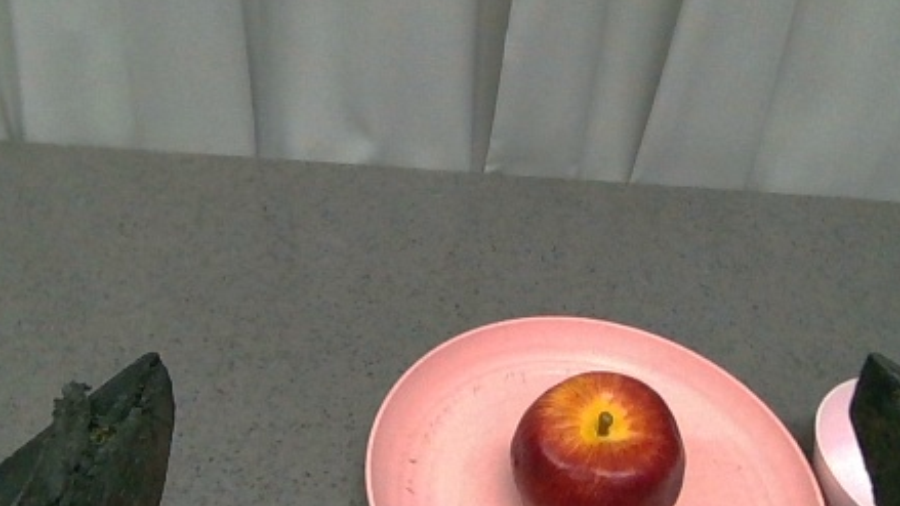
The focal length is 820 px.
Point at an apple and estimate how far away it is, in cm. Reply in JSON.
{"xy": [597, 443], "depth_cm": 36.8}
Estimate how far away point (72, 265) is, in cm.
57.6
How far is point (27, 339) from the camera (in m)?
0.512
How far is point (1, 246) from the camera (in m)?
0.590
